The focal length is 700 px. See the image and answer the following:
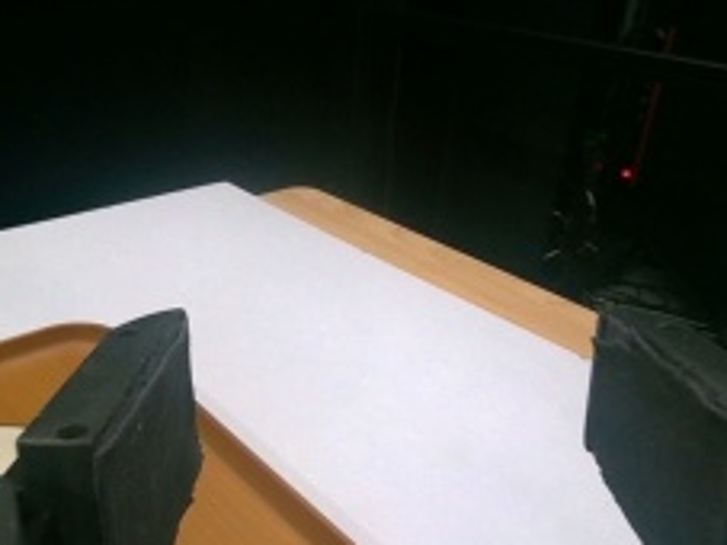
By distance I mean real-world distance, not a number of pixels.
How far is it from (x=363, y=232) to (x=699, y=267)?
141.0 cm

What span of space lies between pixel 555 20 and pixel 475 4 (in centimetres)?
18.6

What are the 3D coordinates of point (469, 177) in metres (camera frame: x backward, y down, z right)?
(-1.725, -0.228, 0.255)

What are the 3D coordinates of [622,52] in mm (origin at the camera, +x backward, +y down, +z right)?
(-1164, -353, 418)

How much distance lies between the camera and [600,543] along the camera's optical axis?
30.5 cm

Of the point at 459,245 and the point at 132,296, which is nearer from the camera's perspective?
the point at 132,296

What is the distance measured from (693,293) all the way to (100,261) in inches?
65.47

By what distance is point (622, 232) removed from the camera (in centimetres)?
206.5

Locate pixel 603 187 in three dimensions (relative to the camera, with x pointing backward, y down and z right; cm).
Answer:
(-196.3, -23.1, 65.8)

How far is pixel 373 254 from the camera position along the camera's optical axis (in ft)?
2.013

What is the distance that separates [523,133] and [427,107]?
22.7 centimetres

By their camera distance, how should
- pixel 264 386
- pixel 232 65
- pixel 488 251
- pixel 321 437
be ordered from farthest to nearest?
pixel 488 251 → pixel 232 65 → pixel 264 386 → pixel 321 437

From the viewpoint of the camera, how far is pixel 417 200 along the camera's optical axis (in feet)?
5.665

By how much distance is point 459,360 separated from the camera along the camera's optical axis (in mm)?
432

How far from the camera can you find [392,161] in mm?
1613

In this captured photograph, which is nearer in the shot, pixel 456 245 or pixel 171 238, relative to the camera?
pixel 171 238

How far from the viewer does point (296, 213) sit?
688 mm

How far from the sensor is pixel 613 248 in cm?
204.8

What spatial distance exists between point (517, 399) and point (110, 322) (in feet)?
0.853

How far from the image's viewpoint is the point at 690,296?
182.7 cm

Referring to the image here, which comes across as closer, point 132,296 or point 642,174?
point 132,296

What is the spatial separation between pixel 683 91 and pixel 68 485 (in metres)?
2.053

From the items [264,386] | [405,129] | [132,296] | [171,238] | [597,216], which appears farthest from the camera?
[597,216]
